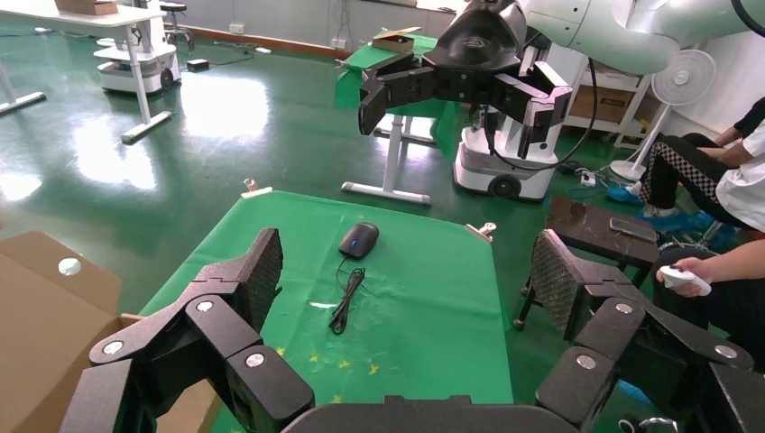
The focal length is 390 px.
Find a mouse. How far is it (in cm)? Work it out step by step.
Position in the image: (359, 239)
Edges: (348, 231), (371, 250)
Apparent span = sqrt((371 - 348)^2 + (250 - 231)^2) = 30 px
Real span: about 6.0 cm
Depth = focal length * real span / apparent span = 390 * 6.0 / 30 = 78.0 cm
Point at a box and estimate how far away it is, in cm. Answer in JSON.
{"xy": [59, 290], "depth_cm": 48.7}
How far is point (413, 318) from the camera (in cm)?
65.1
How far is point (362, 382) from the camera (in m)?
0.55
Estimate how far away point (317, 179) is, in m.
2.15
